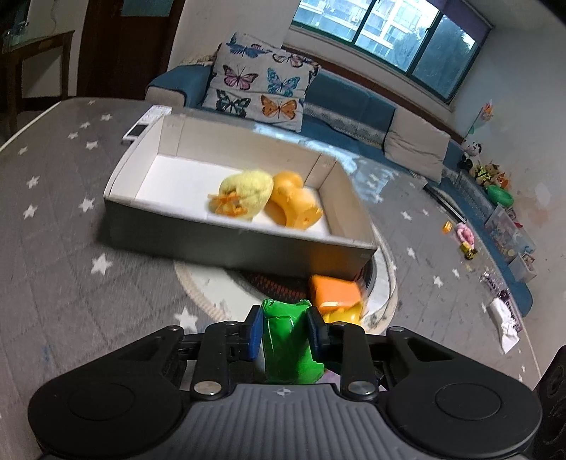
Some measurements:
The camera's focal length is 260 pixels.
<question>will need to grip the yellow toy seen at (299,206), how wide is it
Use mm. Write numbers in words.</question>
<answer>forty-one millimetres</answer>
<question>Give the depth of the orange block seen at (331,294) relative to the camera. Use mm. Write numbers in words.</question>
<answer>two hundred seventy millimetres</answer>
